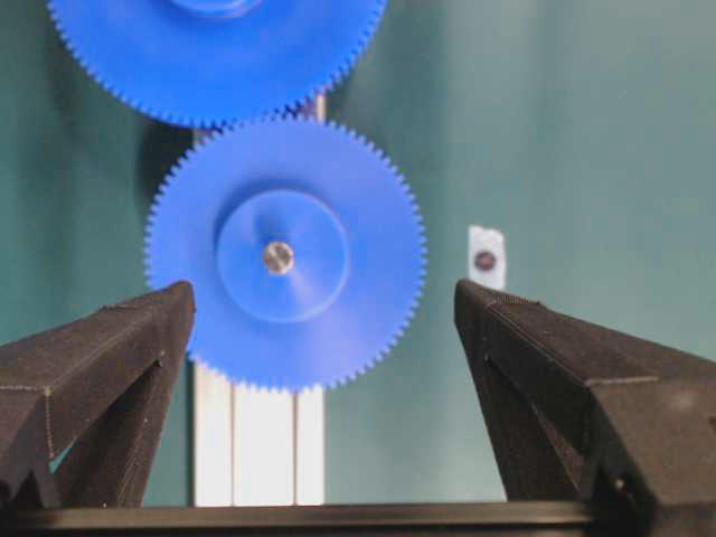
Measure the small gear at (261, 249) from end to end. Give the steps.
True span ≈ 12.4 cm
Edge pixels: (146, 233), (423, 272)
Apparent span = √((423 - 146)² + (272 - 233)²) = 280 px
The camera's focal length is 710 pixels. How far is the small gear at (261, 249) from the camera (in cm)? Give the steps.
Depth = focal length × true span / apparent span = 710 × 12.4 / 280 = 31.4 cm
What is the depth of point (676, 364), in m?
0.103
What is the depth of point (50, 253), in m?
0.372
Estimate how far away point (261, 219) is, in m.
0.305
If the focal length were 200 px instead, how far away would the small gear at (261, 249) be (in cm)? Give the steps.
Depth = focal length × true span / apparent span = 200 × 12.4 / 280 = 8.9 cm
